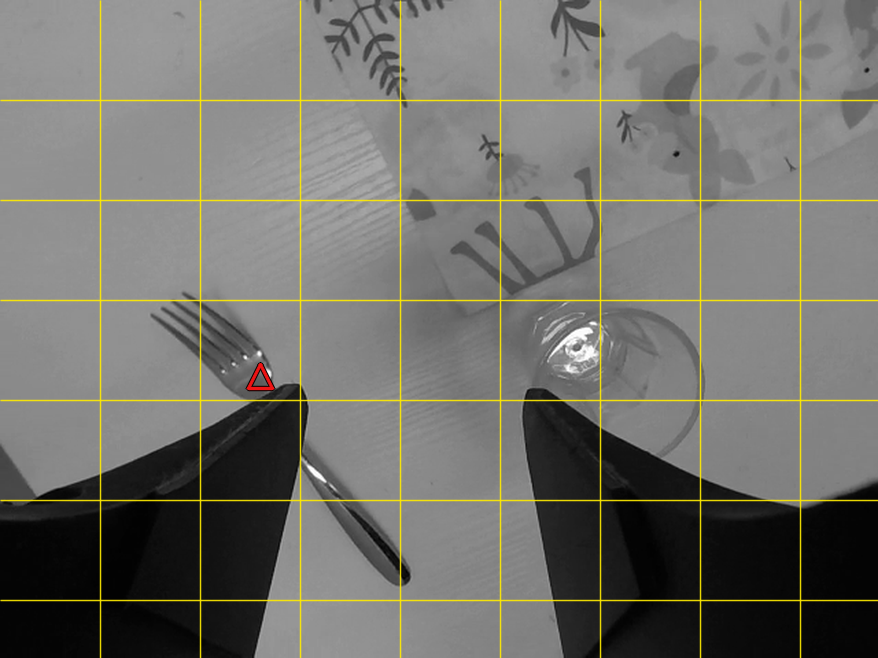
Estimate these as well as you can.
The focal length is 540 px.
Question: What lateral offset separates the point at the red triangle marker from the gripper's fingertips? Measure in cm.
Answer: 8.2 cm left.

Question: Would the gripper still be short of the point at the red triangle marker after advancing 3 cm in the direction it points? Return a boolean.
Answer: True

